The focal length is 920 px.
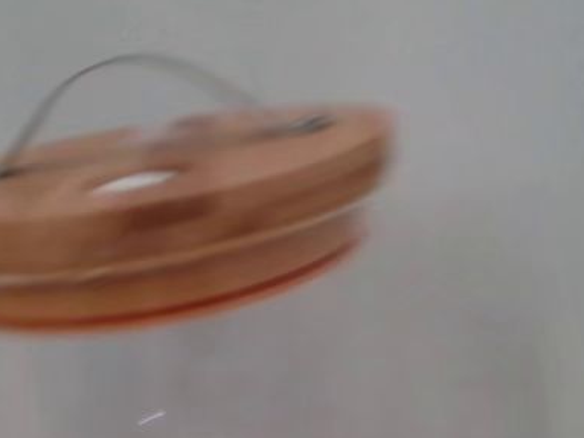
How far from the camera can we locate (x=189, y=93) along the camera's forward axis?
47.1cm

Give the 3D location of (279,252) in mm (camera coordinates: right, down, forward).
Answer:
(-4, 10, 287)

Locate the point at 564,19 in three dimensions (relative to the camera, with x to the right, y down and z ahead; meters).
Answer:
(0.108, -0.079, 0.378)

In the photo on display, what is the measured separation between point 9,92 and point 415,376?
286 mm

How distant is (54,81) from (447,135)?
0.764 feet

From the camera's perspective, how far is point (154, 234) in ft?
0.877

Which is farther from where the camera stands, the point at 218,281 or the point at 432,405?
the point at 432,405

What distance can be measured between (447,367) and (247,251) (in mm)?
192

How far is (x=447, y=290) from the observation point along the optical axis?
0.431m

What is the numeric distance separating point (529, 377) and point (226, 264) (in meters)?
0.202

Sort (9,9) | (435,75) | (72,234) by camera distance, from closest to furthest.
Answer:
(72,234) < (435,75) < (9,9)

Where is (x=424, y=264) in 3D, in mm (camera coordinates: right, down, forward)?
(62, 21, 432)

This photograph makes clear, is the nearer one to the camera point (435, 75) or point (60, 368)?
point (435, 75)

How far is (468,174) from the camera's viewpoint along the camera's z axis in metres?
0.412

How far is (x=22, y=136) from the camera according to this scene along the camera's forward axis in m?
0.539

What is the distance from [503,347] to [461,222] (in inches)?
2.41

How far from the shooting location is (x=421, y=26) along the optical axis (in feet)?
1.326

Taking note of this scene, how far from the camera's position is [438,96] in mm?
409

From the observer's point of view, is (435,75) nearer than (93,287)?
No

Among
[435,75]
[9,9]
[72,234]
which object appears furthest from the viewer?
[9,9]

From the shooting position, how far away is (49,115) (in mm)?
527

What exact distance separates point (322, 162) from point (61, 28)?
265mm

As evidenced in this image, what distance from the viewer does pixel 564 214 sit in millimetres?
398
